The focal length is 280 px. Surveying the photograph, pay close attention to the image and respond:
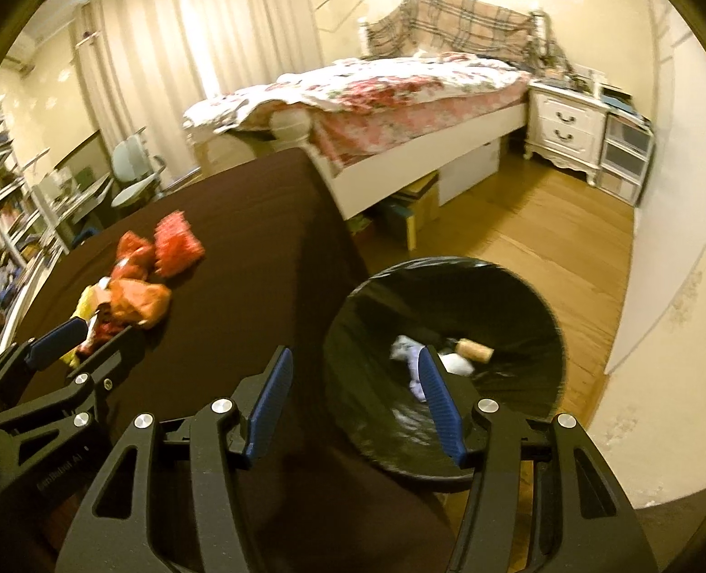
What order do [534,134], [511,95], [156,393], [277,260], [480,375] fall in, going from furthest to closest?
[534,134]
[511,95]
[480,375]
[277,260]
[156,393]

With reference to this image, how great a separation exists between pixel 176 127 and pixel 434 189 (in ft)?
8.240

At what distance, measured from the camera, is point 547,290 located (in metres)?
0.807

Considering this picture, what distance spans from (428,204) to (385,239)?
226mm

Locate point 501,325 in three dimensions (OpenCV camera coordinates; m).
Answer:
(0.194, 0.052, 0.327)

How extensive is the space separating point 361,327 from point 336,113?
0.545 m

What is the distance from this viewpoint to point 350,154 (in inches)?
27.95

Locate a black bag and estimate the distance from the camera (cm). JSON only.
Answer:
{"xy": [528, 307], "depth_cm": 28.6}

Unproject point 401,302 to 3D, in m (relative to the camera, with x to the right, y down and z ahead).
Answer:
(0.064, 0.022, 0.366)

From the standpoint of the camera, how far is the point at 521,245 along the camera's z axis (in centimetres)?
97.0

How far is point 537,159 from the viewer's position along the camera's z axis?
4.759ft

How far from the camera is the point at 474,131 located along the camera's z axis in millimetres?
1031

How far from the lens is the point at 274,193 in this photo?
0.953 feet

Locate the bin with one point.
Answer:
(446, 353)

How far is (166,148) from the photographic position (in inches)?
79.77

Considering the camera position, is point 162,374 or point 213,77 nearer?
point 162,374

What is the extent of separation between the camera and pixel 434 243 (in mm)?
1060

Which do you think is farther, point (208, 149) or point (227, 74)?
point (227, 74)

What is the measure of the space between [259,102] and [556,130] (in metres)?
1.677
